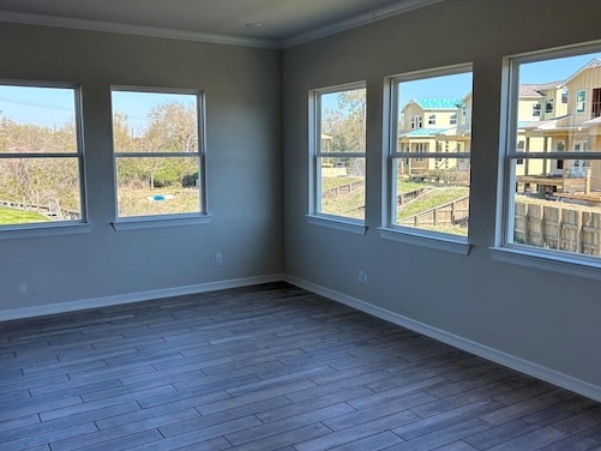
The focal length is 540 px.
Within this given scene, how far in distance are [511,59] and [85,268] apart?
163 inches

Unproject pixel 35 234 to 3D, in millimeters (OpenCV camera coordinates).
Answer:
(-2446, 82, 4943)

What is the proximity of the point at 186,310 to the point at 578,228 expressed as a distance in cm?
346

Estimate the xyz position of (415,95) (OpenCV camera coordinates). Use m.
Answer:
(0.97, -1.10, 4.52)

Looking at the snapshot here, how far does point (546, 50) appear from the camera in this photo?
3.46 metres

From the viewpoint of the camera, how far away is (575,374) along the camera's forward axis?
341 centimetres

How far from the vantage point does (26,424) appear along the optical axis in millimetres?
3038

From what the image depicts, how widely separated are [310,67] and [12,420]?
4.13m

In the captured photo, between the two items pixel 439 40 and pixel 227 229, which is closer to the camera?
pixel 439 40

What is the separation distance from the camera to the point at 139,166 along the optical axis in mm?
5415

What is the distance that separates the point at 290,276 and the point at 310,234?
68 cm

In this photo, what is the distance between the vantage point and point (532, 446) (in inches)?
110

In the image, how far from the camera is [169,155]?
558 centimetres

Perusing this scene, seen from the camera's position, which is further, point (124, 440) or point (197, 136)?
point (197, 136)

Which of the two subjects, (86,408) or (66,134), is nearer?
(86,408)

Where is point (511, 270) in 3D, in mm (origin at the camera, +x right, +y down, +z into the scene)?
(1466, 311, 3760)

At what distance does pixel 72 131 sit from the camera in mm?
5065

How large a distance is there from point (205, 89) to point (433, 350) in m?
3.46

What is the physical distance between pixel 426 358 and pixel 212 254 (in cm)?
276

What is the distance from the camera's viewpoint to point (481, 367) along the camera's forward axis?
3799 millimetres

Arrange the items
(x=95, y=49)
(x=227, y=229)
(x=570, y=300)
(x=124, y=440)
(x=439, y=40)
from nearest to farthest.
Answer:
(x=124, y=440) < (x=570, y=300) < (x=439, y=40) < (x=95, y=49) < (x=227, y=229)

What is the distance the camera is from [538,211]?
12.0ft

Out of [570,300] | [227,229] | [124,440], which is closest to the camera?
[124,440]
